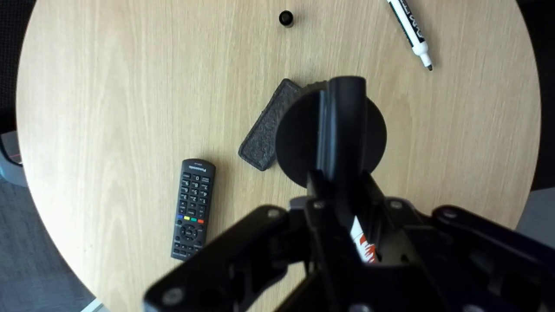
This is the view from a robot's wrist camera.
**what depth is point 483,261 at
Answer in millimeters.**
about 107 millimeters

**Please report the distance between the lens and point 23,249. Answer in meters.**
about 1.357 meters

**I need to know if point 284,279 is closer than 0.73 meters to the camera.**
yes

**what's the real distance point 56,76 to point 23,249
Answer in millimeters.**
about 1253 millimeters

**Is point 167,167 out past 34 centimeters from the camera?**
yes

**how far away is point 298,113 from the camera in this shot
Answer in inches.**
about 6.9 inches

